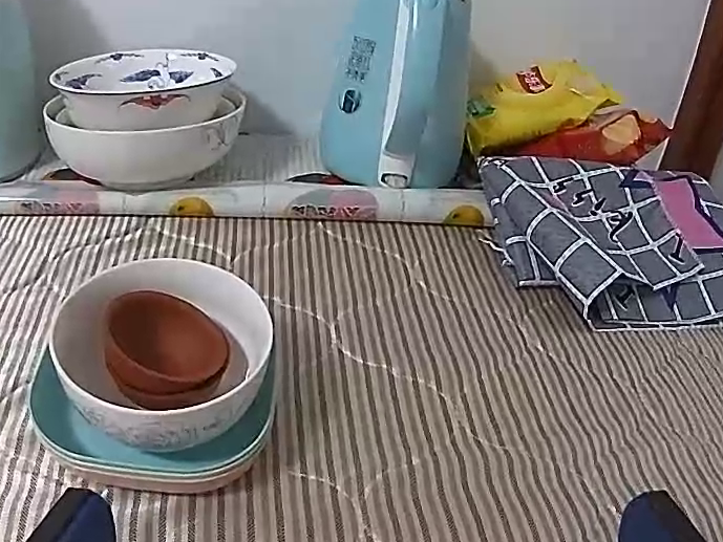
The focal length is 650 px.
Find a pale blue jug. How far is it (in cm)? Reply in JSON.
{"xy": [391, 125], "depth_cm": 53.2}
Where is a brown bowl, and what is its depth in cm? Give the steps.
Location: (165, 347)
Edges: (103, 332), (223, 372)
Span in the image = √((223 - 103)² + (372 - 332)²) = 126 px
True span ≈ 7.0 cm
Distance from the camera = focal length · true span / span in the image = 650 · 7.0 / 126 = 36.1 cm
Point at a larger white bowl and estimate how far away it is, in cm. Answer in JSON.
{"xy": [165, 157], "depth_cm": 51.9}
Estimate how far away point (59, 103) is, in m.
0.550
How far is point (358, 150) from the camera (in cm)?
59.6
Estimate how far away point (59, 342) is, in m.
0.314
